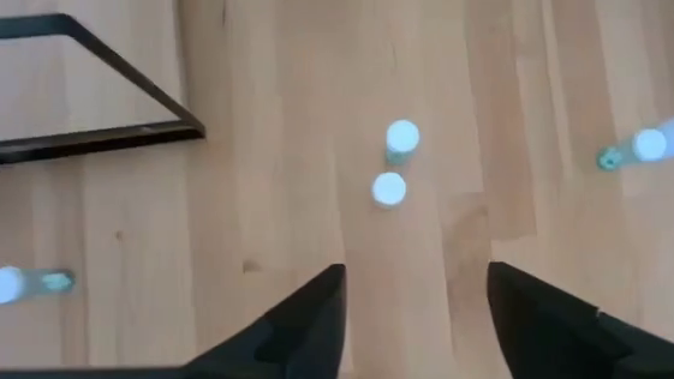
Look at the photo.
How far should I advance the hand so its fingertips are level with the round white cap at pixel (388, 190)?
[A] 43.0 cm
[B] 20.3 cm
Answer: [B] 20.3 cm
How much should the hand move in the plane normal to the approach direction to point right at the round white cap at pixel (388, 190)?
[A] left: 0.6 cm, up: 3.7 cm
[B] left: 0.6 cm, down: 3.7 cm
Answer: [B] left: 0.6 cm, down: 3.7 cm
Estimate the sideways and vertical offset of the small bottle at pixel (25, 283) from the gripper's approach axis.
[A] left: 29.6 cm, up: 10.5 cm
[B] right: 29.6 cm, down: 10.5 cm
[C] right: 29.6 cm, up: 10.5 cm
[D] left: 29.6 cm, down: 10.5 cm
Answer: [D] left: 29.6 cm, down: 10.5 cm
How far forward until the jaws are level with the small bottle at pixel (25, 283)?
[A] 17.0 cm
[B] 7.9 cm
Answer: [A] 17.0 cm
